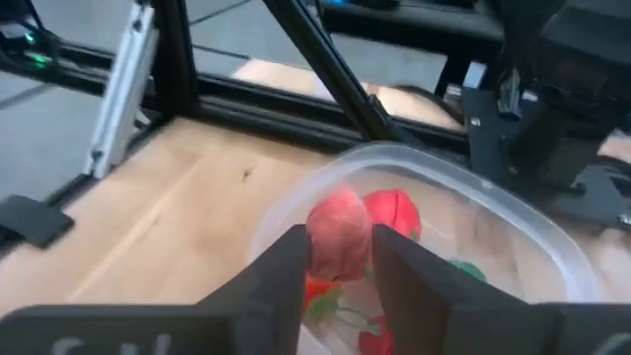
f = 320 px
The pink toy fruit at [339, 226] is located 0.007 m from the end effector's fingertips.
